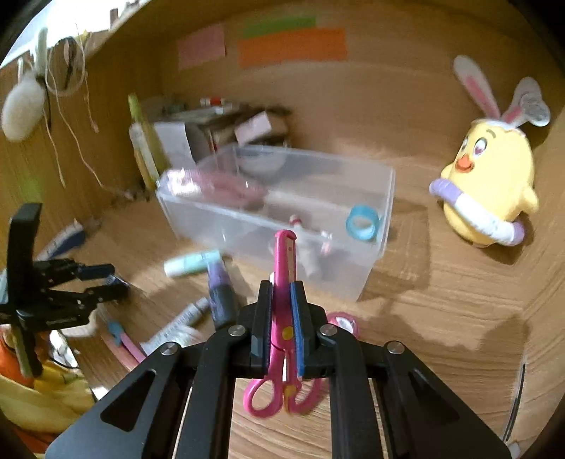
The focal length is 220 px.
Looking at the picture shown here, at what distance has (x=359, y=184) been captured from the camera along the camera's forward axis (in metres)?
0.28

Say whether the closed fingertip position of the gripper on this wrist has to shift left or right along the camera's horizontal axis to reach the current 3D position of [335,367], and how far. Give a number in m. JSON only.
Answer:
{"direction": "right", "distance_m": 0.017}

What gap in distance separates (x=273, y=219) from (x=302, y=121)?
208 millimetres

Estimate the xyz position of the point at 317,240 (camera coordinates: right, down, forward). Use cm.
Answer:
(2.9, 0.5, 16.1)

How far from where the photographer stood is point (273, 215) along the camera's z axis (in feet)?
1.01

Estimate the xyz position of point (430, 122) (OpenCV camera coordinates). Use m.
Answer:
(0.250, -0.184, 0.258)

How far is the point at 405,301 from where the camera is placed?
0.18 metres

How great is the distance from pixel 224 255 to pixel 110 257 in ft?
0.68

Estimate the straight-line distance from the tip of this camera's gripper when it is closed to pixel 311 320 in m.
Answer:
0.05

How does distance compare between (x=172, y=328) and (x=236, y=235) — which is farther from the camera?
(x=236, y=235)

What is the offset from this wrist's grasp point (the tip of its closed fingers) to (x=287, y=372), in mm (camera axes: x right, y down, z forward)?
(4, 43, -21)

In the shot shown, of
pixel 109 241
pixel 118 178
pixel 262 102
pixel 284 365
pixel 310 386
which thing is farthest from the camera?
pixel 118 178

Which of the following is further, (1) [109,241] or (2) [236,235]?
(1) [109,241]

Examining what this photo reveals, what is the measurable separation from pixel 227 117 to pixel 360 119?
0.759ft

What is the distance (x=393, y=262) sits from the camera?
22.4cm

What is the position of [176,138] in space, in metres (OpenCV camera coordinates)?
(-0.177, -0.166, 0.323)

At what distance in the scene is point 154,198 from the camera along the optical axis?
1.296 ft

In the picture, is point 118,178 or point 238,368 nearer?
point 238,368

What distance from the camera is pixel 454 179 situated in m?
0.21

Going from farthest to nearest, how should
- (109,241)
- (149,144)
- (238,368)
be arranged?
1. (149,144)
2. (109,241)
3. (238,368)

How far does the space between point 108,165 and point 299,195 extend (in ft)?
1.45

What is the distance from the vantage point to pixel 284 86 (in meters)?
0.33

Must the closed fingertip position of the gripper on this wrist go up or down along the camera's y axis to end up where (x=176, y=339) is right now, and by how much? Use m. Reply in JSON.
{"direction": "down", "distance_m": 0.050}

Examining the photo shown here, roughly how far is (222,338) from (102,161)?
1.698 ft

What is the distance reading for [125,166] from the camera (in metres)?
0.42

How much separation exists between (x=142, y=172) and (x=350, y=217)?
416mm

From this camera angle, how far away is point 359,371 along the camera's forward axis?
0.05 m
